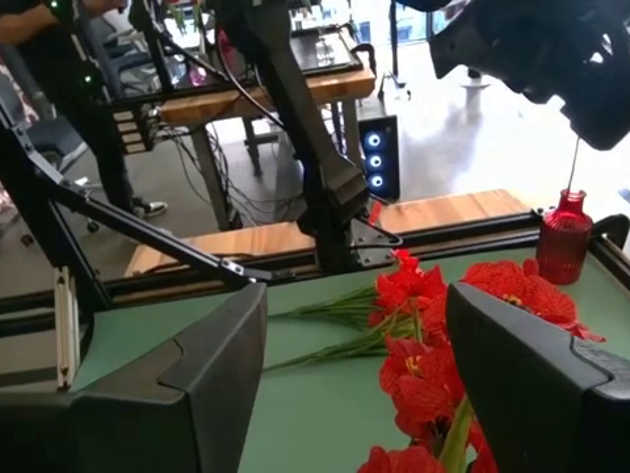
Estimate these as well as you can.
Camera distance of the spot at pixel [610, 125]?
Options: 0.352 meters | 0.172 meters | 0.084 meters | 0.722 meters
0.352 meters
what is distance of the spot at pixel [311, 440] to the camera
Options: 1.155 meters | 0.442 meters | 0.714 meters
0.442 meters
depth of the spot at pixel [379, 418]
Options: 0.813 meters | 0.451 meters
0.451 meters
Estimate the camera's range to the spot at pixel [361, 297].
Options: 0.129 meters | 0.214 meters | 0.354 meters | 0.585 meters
0.585 meters
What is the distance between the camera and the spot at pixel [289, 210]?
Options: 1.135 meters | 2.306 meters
2.306 meters
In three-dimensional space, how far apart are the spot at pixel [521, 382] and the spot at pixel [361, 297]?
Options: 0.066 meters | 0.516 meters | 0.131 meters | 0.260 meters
0.516 meters
